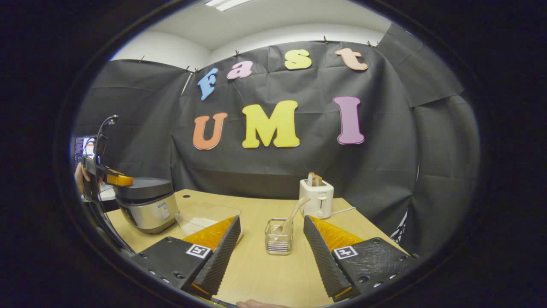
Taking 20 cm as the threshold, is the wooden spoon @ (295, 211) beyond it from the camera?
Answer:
Yep
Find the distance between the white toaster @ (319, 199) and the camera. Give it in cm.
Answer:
Roughly 50.5 cm
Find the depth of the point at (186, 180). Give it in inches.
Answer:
Roughly 41.0 in
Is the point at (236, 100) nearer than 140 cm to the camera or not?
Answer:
Yep
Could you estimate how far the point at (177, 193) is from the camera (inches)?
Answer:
Roughly 34.9 in
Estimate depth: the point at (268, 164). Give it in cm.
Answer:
Roughly 81.3 cm
